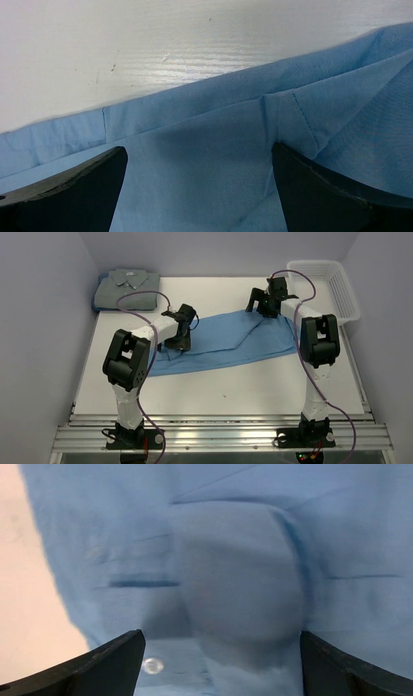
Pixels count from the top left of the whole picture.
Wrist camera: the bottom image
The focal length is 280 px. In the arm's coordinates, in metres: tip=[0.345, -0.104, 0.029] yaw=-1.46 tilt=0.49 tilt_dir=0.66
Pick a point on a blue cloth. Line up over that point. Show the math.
Blue cloth: at (234, 574)
Where the gripper would land: (220, 630)
Offset right in the picture ~ 0.008 m
Offset up in the picture ~ 0.034 m
Picture right, in the arm's axes = (cos(yaw), sin(yaw)) = (cos(-1.46), sin(-1.46)) = (0.111, -0.994)
Picture up, in the arm's axes = (-sin(yaw), cos(yaw)) = (0.994, 0.111)
Move = offset right * picture right + offset up * picture up = 0.008 * (0.111, -0.994) + 0.034 * (0.994, 0.111) = (0.035, -0.004) m
Goal = tip + move = (0.345, -0.104) + (0.035, -0.004) = (0.380, -0.108) m
Distance to move = sqrt(0.035**2 + (-0.004)**2) = 0.035 m
Lined up already (within 0.02 m)? 0.035 >= 0.02, so no
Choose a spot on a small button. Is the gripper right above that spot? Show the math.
Small button: at (152, 664)
Where the gripper would land: (220, 630)
Offset right in the picture ~ -0.048 m
Offset up in the picture ~ -0.035 m
Picture right, in the arm's axes = (cos(yaw), sin(yaw)) = (cos(-1.46), sin(-1.46)) = (0.111, -0.994)
Picture up, in the arm's axes = (-sin(yaw), cos(yaw)) = (0.994, 0.111)
Move = offset right * picture right + offset up * picture up = -0.048 * (0.111, -0.994) + (-0.035) * (0.994, 0.111) = (-0.040, 0.044) m
Goal = tip + move = (0.345, -0.104) + (-0.040, 0.044) = (0.305, -0.060) m
Distance to move = sqrt((-0.040)**2 + 0.044**2) = 0.059 m
Lined up (within 0.02 m)? 0.059 >= 0.02, so no
